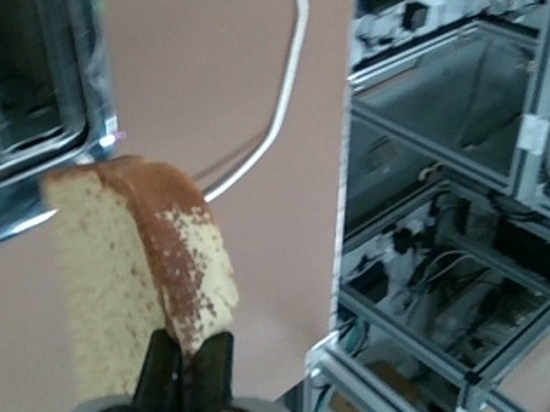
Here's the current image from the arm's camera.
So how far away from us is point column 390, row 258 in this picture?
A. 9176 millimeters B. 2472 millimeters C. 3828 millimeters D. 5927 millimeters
B
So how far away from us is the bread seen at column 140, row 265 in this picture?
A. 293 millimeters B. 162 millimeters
B
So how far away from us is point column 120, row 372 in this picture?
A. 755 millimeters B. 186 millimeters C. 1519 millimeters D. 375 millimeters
B
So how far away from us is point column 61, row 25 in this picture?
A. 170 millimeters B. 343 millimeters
B
